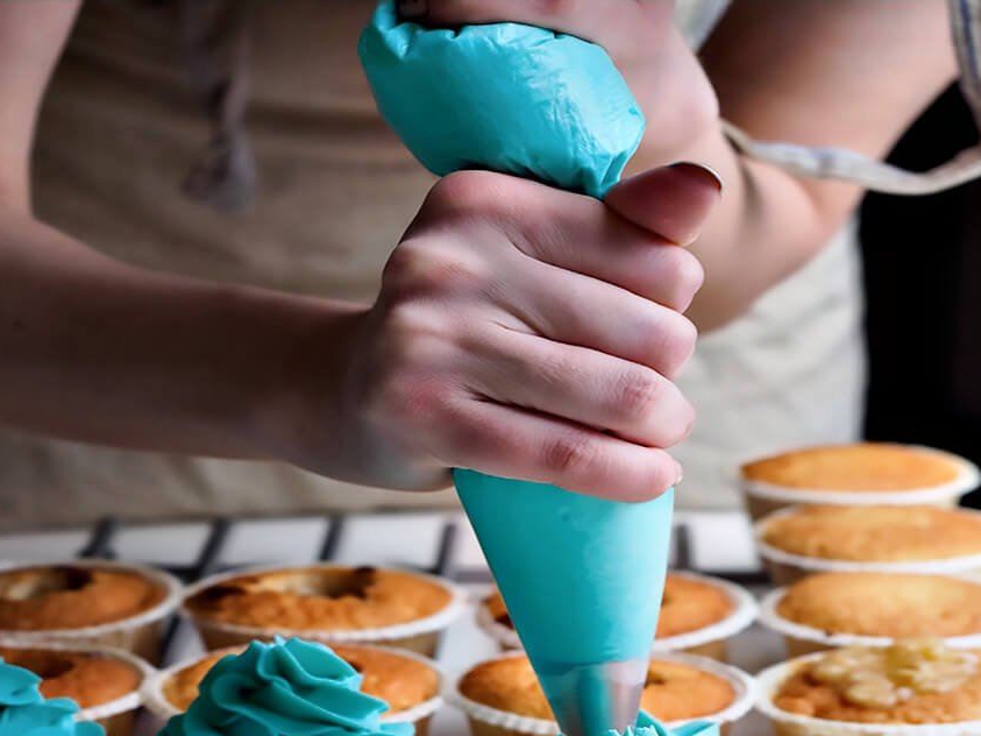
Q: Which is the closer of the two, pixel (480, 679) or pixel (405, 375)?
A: pixel (405, 375)
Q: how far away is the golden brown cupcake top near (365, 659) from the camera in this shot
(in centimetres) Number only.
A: 63.7
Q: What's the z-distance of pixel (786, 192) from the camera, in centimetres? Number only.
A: 70.6
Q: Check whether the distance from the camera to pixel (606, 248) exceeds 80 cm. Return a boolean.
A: false
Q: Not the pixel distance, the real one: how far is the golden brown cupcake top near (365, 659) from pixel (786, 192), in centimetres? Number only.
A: 18.7
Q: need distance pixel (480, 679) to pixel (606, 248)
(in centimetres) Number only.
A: 21.7
